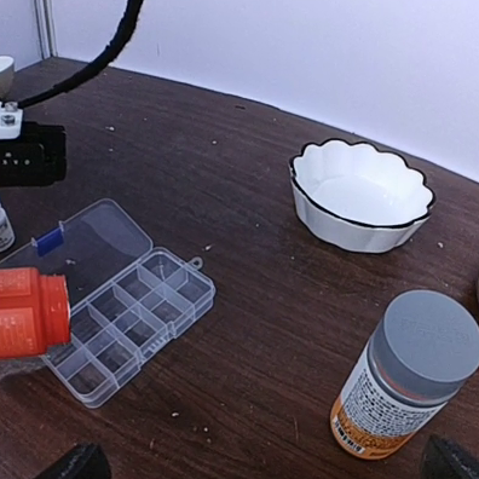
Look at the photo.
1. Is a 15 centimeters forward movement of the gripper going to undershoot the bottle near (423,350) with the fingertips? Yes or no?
No.
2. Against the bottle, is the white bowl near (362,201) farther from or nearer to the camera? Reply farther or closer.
Farther.
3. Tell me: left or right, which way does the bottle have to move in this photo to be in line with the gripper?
Left.
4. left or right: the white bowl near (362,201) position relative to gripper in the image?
Right.
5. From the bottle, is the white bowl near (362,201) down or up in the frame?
Up.
